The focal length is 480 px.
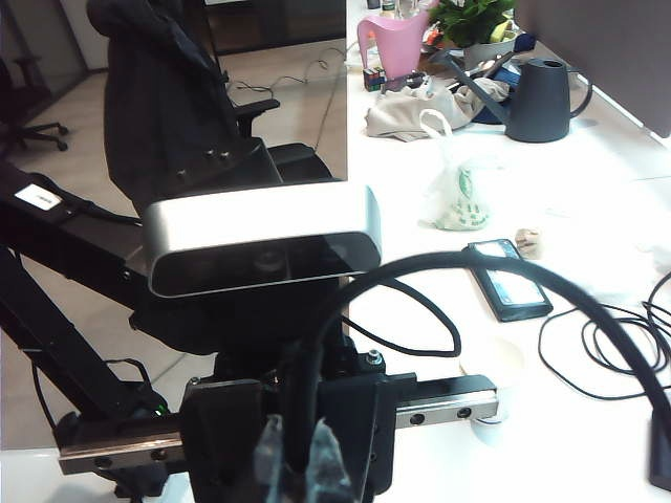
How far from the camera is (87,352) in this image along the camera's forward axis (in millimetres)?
444

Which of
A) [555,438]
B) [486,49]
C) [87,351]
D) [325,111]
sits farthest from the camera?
[325,111]

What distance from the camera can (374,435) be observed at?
18.2cm

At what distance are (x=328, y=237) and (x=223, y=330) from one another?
7.3cm

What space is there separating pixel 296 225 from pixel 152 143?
1475 mm

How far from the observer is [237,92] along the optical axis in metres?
3.987

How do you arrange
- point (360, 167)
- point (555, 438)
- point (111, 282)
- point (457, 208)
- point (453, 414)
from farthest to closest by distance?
1. point (360, 167)
2. point (457, 208)
3. point (555, 438)
4. point (111, 282)
5. point (453, 414)

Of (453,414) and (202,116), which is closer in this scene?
(453,414)

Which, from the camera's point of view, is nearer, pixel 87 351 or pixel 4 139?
pixel 87 351

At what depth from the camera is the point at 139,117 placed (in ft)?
4.798

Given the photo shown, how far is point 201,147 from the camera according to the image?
1472 millimetres

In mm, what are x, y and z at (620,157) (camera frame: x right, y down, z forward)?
(608, -201, 1047)

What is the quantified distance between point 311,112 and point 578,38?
2.299 metres

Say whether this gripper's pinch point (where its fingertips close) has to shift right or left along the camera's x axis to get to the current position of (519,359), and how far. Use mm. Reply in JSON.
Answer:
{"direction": "right", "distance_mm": 210}

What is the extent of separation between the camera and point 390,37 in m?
1.468

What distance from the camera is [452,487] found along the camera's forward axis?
52.7 cm

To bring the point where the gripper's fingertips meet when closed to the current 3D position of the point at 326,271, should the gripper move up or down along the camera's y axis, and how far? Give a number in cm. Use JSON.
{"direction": "up", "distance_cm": 3.0}

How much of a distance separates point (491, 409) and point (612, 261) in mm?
690

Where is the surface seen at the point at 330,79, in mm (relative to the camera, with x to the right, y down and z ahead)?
(-91, -1441, 4031)

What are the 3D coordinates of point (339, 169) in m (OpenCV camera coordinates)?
(-0.014, -0.463, 2.729)

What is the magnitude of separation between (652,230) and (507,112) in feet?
1.583

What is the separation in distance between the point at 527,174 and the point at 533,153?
0.105 meters

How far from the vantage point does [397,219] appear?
3.100 ft

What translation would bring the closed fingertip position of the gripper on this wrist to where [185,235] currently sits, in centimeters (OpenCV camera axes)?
(-3.7, -4.1, 4.4)

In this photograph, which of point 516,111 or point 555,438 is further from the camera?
point 516,111

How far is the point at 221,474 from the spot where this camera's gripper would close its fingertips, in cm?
9.0

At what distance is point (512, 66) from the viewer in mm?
1421
